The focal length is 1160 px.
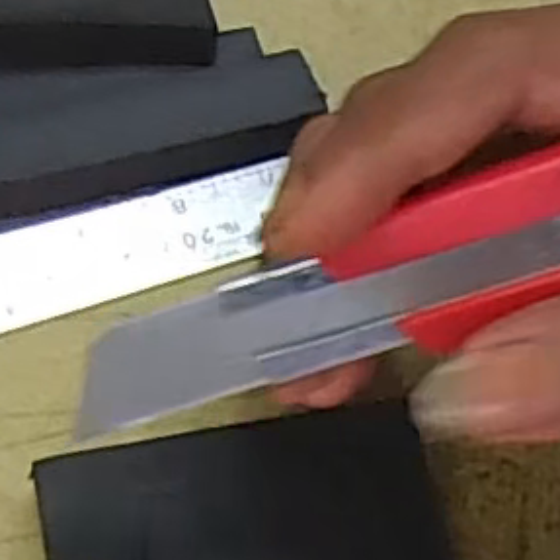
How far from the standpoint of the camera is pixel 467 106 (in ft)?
0.568

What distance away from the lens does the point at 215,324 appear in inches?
7.31

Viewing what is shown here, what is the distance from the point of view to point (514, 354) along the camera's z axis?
0.562 feet

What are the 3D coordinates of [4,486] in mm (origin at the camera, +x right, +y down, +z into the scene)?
(-60, 45, 253)

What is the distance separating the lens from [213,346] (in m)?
0.187

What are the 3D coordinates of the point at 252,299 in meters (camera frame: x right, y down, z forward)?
(-0.004, 0.003, 0.185)

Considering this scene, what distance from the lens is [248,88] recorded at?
0.964 ft

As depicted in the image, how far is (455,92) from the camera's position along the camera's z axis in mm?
173

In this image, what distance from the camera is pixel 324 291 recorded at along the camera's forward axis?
0.186m

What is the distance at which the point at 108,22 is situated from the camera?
0.973ft

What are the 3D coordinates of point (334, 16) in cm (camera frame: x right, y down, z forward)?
(1.5, -7.5, 33.2)

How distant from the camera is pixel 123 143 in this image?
0.924 ft
